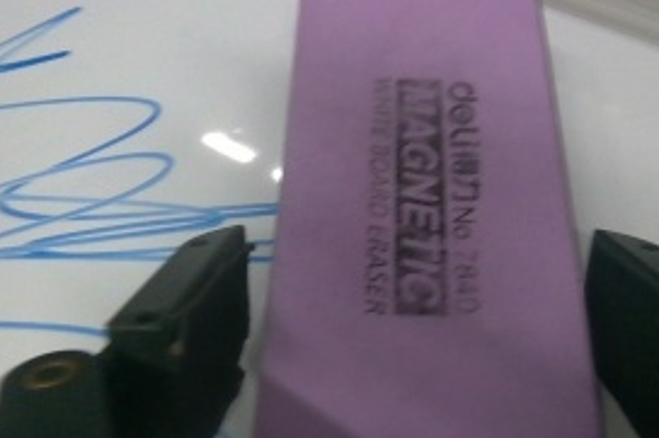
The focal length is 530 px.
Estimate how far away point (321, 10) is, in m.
0.095
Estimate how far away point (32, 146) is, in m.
0.133
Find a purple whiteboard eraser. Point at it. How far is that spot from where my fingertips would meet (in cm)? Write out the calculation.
Where the fingertips would meet: at (404, 267), depth: about 11.2 cm
Purple whiteboard eraser: at (430, 427), depth: about 7.0 cm
Forward = object depth - fingertip depth = 7.0 - 11.2 = -4.2 cm
Right of the fingertips: about 0.0 cm
Down from the fingertips: about 1.9 cm
Total distance = sqrt(forward^2 + right^2 + down^2) = sqrt((-4.2)^2 + 0.0^2 + 1.9^2) = 4.6 cm
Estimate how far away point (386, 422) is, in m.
0.071
